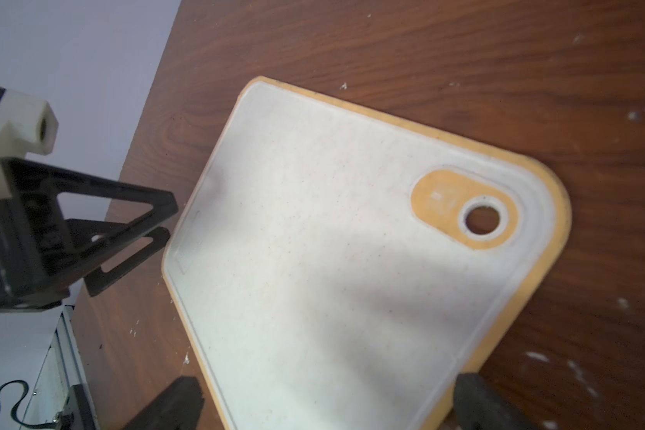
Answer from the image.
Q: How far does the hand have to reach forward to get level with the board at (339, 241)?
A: 6.7 cm
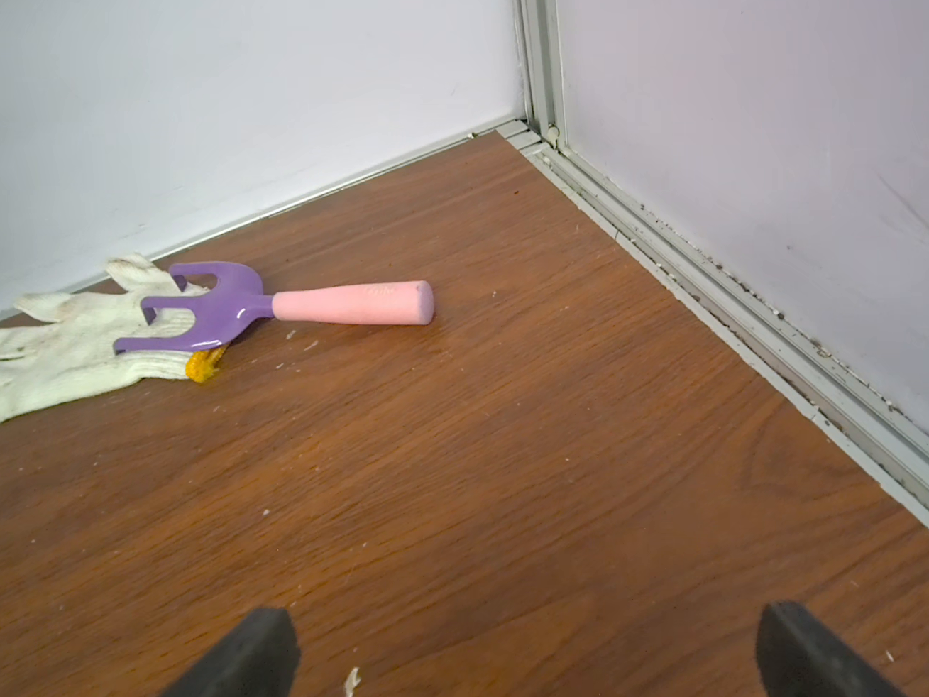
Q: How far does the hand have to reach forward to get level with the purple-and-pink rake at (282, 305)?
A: 24.4 cm
